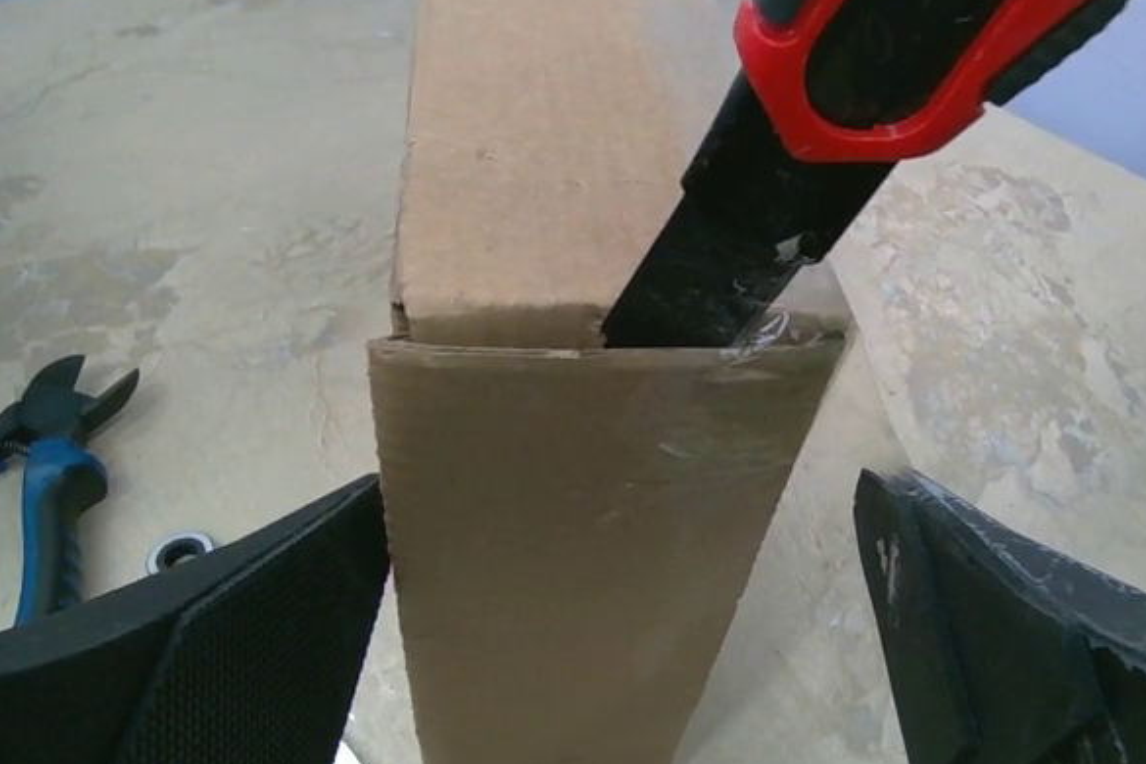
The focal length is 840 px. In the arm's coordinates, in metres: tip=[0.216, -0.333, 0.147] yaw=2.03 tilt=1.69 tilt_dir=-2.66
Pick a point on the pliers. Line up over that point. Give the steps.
Pliers: at (44, 426)
Going straight down, the gripper lands at: (637, 482)
Gap right in the image: about -0.184 m
Gap up in the image: about 0.090 m
Image right, in the arm's axes = (cos(yaw), sin(yaw)) = (cos(2.03), sin(2.03)) = (-0.443, 0.896)
Image up, in the arm's axes = (-sin(yaw), cos(yaw)) = (-0.896, -0.443)
Move = gap right * image right + gap up * image up = -0.184 * (-0.443, 0.896) + 0.090 * (-0.896, -0.443) = (0.001, -0.205) m
Target = tip + move = (0.216, -0.333) + (0.001, -0.205) = (0.217, -0.538) m
Length of the move = sqrt(0.001^2 + (-0.205)^2) = 0.205 m
Lined up already (within 0.02 m)? 0.205 >= 0.02, so no
